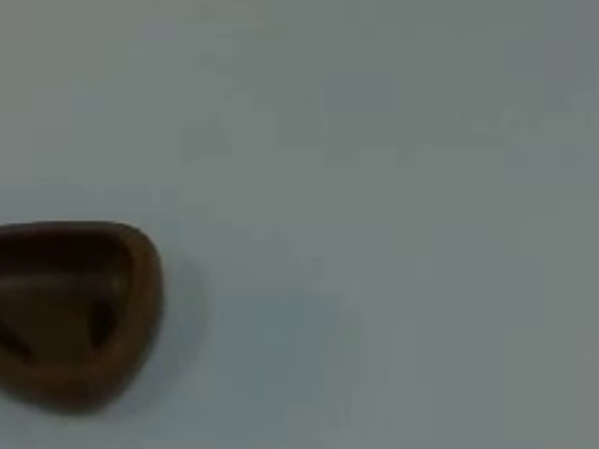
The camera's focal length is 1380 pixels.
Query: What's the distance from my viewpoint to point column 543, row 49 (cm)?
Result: Around 59.1 cm
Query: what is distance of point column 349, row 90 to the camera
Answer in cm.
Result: Around 57.6 cm
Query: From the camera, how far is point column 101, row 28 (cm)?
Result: Around 60.7 cm
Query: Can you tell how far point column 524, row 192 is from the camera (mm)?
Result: Around 533 mm
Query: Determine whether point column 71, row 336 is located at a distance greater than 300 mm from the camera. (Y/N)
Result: Y
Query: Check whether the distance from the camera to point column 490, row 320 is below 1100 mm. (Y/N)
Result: Y
